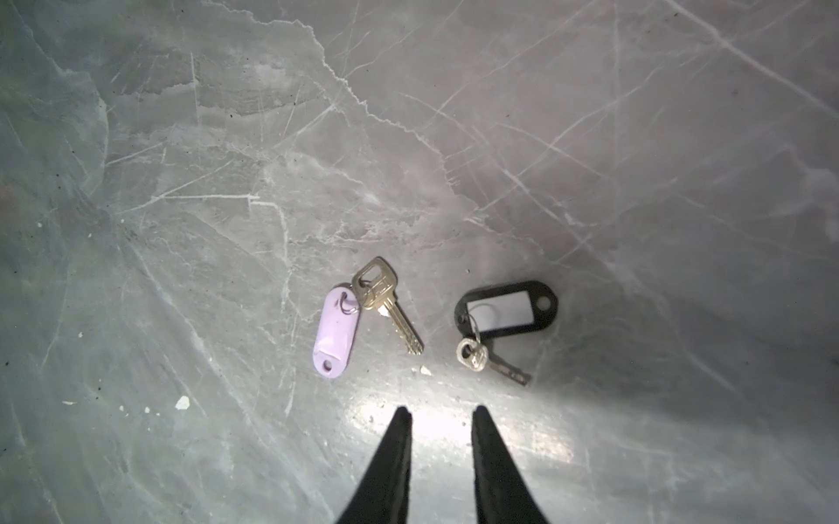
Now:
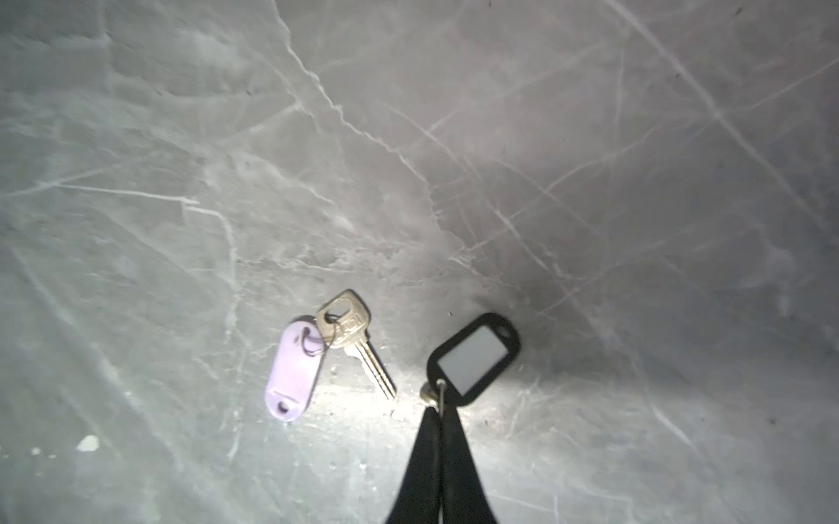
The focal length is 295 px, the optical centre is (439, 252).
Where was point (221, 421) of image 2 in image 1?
[279, 380]
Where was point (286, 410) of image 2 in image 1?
[330, 368]
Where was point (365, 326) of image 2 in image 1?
[392, 288]
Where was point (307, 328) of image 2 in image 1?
[344, 292]
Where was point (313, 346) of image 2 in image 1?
[349, 308]
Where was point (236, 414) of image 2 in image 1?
[290, 374]
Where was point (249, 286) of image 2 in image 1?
[298, 262]
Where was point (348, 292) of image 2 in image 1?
[377, 259]
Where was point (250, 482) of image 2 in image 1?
[303, 434]
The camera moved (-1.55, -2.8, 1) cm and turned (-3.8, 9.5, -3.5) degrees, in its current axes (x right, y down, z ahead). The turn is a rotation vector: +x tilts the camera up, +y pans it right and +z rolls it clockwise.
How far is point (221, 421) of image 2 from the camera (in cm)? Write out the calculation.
Match in image 1: (279, 380)
Lens distortion: small, but non-square pixels can throw off triangulation
Depth ~ 15.2 cm
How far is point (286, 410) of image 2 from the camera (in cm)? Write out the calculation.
Match in image 1: (330, 368)
Lens distortion: small, but non-square pixels can throw off triangulation
Depth ~ 14.7 cm
